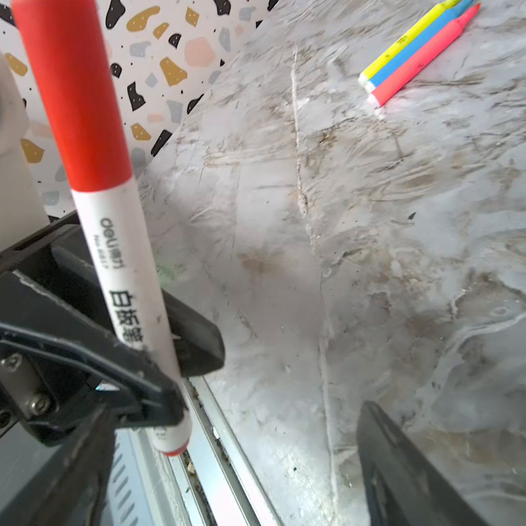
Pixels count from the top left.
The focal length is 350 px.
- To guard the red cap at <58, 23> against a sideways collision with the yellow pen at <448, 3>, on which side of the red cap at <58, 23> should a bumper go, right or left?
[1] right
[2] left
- 1
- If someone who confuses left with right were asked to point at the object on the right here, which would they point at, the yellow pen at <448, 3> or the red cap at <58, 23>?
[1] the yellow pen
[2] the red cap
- 2
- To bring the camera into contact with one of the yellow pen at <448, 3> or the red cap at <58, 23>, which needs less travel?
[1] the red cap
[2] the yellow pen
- 1
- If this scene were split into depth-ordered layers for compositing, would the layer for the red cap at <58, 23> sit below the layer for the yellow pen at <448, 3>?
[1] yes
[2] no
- 2
